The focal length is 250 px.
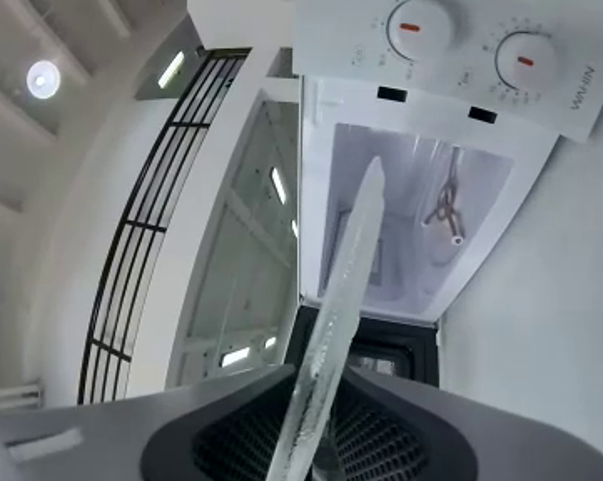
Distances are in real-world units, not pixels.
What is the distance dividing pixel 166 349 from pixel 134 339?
614mm

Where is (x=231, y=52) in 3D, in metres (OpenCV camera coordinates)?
(-1.208, -3.127, 3.634)

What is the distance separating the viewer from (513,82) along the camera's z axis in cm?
12.3

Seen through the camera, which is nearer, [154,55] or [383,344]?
[383,344]

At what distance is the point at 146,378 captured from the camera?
2.209 meters

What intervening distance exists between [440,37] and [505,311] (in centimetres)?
28.1

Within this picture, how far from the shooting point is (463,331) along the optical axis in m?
0.309

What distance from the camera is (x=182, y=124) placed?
128.07 inches

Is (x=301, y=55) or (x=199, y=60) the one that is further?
(x=199, y=60)

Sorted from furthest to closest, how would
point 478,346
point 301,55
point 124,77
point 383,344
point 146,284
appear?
point 124,77
point 146,284
point 383,344
point 478,346
point 301,55

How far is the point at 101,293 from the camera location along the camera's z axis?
2662 millimetres

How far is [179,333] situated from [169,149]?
93.02 inches

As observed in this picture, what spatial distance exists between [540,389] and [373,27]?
0.320m

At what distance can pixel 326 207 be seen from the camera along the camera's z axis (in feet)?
0.905

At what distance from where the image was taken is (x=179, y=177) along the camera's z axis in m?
3.027

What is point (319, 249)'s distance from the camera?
1.058ft

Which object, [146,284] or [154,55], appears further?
[154,55]

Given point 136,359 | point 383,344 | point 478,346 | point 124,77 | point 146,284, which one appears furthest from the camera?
point 124,77

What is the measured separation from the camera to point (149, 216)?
2.901 m

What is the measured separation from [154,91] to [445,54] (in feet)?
16.053

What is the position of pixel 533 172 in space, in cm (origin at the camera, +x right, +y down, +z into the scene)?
(22.1, -6.8, 18.2)

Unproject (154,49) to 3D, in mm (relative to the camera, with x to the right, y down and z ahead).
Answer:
(-2610, -3337, 3524)

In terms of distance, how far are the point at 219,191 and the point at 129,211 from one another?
1304 millimetres
